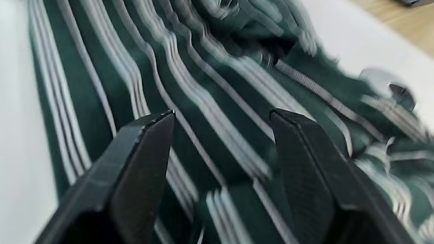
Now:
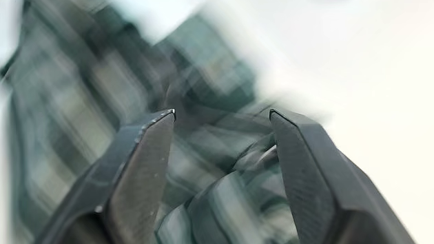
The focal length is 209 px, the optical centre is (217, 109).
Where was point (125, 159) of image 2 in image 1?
on the gripper
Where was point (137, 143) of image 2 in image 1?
on the gripper
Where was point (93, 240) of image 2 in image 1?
on the gripper
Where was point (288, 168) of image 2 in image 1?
on the gripper
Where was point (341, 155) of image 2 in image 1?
on the gripper
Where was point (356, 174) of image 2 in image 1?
on the gripper
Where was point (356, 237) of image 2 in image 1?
on the gripper
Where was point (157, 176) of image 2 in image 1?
on the gripper
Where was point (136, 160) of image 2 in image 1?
on the gripper
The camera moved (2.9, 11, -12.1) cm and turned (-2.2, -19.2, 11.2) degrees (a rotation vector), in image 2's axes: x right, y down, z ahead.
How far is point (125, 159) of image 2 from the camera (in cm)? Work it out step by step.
Match in image 1: it moves with the camera, so can't triangulate
Estimated depth: about 6.0 cm
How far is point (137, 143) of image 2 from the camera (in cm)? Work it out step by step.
Match in image 1: it moves with the camera, so can't triangulate
Estimated depth: about 6.6 cm
